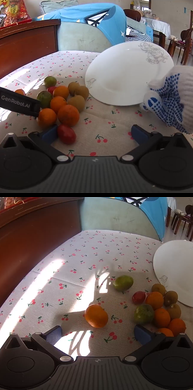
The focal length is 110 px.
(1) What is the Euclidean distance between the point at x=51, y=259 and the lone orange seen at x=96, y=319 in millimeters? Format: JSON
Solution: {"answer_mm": 212}
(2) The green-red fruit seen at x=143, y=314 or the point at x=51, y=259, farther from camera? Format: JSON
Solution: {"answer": "point at x=51, y=259"}
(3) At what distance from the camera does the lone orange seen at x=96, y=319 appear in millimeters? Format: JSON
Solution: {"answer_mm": 135}
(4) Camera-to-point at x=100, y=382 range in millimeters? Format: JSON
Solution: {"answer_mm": 40}
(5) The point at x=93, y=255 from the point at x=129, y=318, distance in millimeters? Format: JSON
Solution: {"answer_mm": 181}
